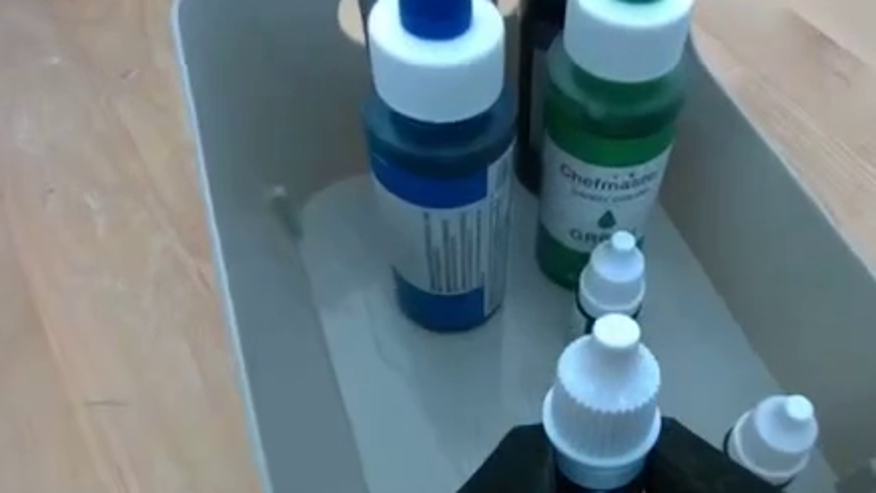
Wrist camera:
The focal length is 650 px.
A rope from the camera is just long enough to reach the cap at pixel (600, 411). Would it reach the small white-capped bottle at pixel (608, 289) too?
no

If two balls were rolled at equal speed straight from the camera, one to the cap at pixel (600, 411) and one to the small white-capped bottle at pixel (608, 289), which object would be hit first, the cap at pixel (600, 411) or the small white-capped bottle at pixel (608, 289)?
the cap

